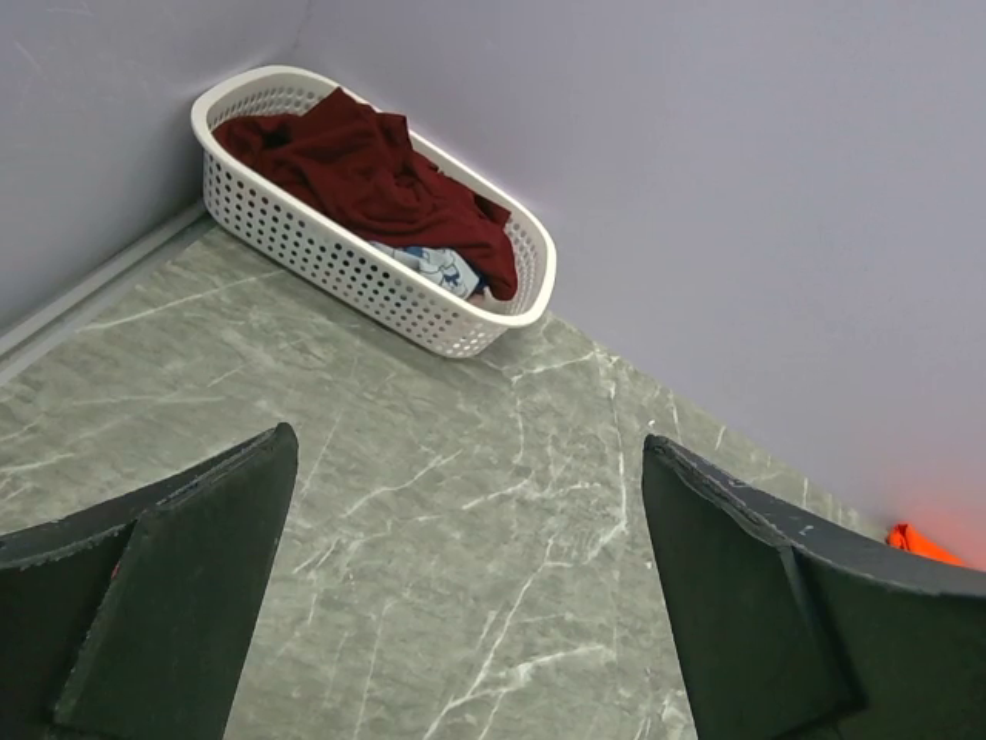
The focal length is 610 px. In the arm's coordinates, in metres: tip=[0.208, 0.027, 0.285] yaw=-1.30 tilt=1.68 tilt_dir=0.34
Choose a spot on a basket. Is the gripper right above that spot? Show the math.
Basket: at (282, 227)
Where the gripper would land: (208, 735)
Gap right in the image ≈ -0.078 m (as if seen from straight overhead; perspective puts the point's pixel right of the landing spot)
Gap up in the image ≈ 0.361 m
Image right, in the arm's axes = (cos(yaw), sin(yaw)) = (cos(-1.30), sin(-1.30)) = (0.267, -0.964)
Image up, in the arm's axes = (-sin(yaw), cos(yaw)) = (0.964, 0.267)
Move = gap right × image right + gap up × image up = -0.078 × (0.267, -0.964) + 0.361 × (0.964, 0.267) = (0.327, 0.172) m
Target = tip + move = (0.208, 0.027) + (0.327, 0.172) = (0.535, 0.199) m
Length of the move = √(0.327² + 0.172²) = 0.369 m
Lined up (within 0.02 m)? 0.369 ≥ 0.02, so no
